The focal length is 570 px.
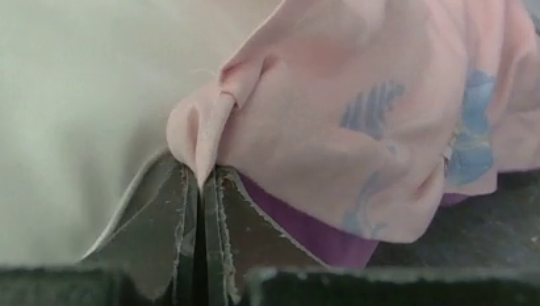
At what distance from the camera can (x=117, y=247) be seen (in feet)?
0.278

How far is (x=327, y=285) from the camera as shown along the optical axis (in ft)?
0.115

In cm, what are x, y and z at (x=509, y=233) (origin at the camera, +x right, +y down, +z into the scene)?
(19.0, 6.3, 48.5)

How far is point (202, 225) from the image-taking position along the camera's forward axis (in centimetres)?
9.9

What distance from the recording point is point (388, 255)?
0.469 m

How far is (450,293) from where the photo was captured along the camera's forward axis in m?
0.035

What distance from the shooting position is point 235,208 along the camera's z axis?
0.104 meters

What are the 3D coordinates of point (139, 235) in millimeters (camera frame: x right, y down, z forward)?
(-21, 13, 90)

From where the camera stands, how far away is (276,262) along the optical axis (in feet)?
0.266

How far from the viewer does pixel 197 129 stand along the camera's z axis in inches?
5.53

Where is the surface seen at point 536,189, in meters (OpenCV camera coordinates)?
(0.226, 0.030, 0.515)

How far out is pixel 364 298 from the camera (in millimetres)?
35
